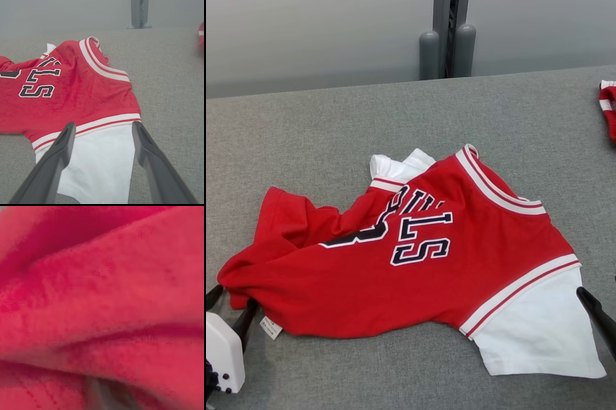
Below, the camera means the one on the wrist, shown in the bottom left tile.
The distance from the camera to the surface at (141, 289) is 0.08 m.
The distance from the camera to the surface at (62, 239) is 0.08 m.
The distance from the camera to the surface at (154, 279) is 0.08 m.
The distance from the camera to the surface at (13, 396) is 0.10 m.
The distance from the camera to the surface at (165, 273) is 0.08 m.
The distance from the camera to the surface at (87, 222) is 0.08 m.
